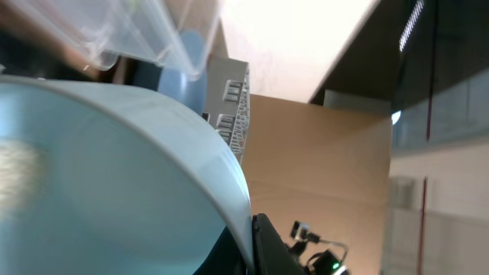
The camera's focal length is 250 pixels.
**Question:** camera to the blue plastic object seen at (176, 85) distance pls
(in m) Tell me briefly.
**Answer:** Somewhere near 0.431m.

